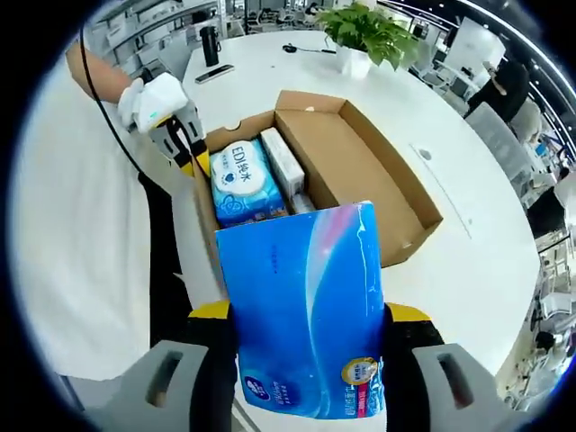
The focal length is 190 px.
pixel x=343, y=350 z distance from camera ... 7.5 cm
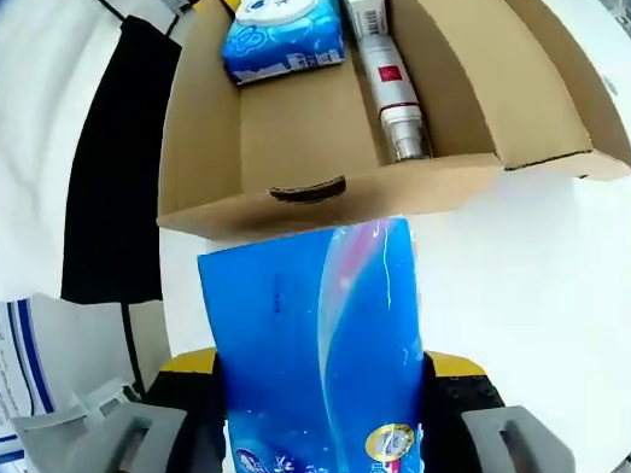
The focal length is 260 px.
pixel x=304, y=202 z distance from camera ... 10.4 cm
